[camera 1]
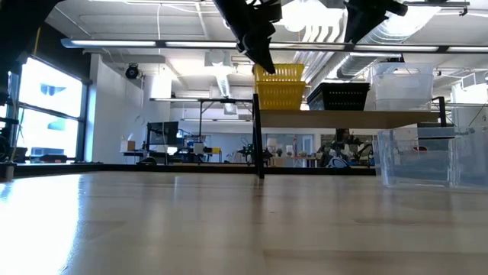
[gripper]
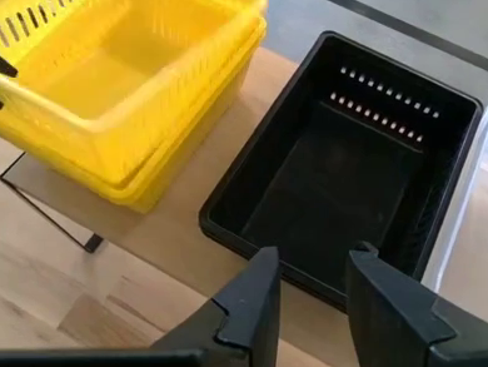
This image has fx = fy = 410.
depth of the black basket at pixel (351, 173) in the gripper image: 28.5 centimetres
